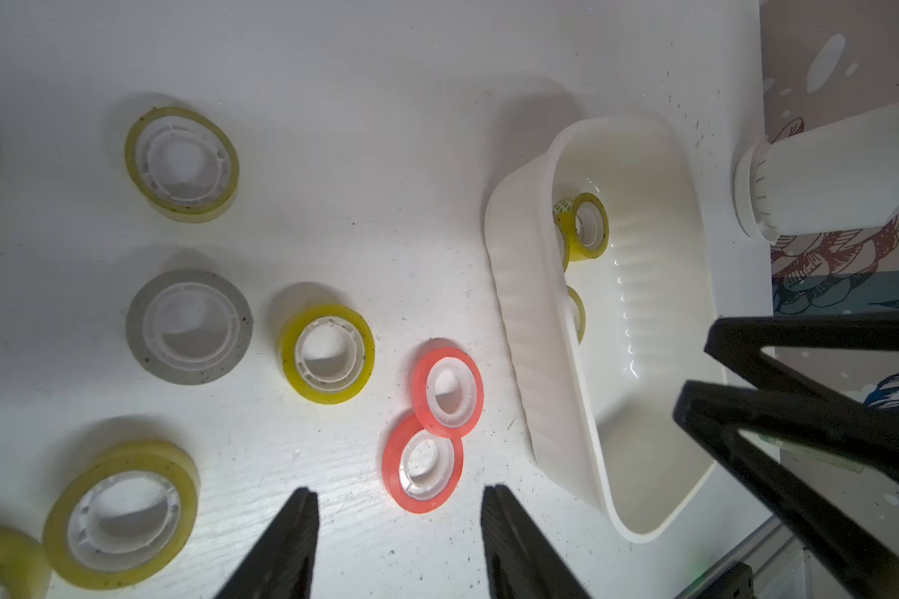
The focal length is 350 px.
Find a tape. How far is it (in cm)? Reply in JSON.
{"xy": [108, 548], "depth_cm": 13.7}
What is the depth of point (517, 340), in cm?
23.4
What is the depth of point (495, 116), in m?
0.251
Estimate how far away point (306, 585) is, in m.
0.084
